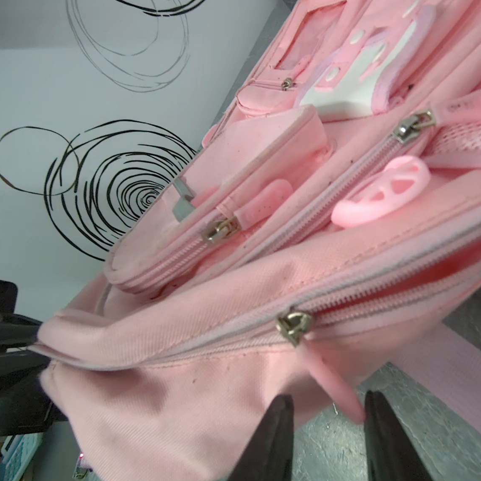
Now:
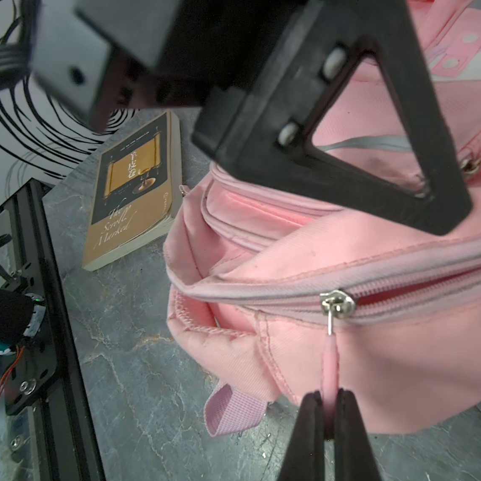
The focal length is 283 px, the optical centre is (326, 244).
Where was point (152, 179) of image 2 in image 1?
hidden
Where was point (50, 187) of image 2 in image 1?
hidden
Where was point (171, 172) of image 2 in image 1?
hidden
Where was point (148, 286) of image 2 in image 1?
hidden
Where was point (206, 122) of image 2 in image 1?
moved
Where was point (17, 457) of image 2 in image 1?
out of view
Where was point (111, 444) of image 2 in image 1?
out of view
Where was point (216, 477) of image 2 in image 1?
out of view
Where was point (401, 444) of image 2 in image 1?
out of view
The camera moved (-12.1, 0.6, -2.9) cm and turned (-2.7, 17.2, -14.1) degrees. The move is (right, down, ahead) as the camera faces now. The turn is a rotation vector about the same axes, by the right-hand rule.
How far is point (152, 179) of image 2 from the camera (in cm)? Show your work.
Same point in image 1: hidden, so can't triangulate
Depth by eye ~ 38.7 cm
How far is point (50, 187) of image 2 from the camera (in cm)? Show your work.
Same point in image 1: hidden, so can't triangulate
Depth by eye ~ 55.0 cm
